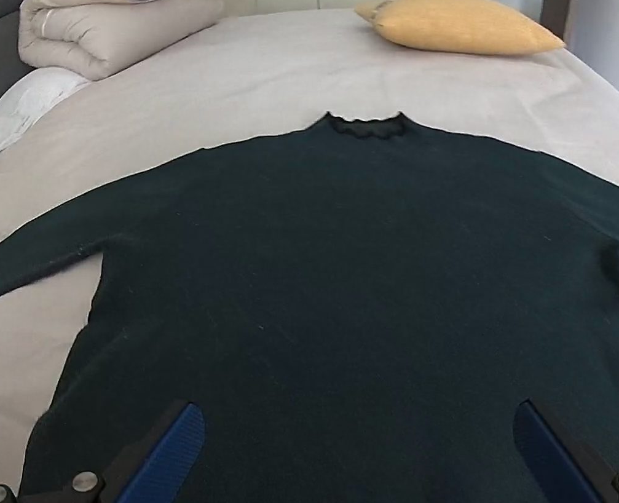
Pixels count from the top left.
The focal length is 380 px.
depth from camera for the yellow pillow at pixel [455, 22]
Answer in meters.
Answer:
Around 0.625 meters.
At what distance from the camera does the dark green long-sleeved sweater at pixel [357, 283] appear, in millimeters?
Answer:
It's 249 millimeters away.
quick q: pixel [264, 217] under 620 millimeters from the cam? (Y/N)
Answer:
Y.
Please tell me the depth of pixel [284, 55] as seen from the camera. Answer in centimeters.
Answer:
Estimated at 71.2 centimeters.
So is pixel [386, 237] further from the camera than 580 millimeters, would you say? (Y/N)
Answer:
N.
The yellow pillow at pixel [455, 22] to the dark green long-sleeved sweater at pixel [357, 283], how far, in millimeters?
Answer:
The distance is about 670 millimeters.
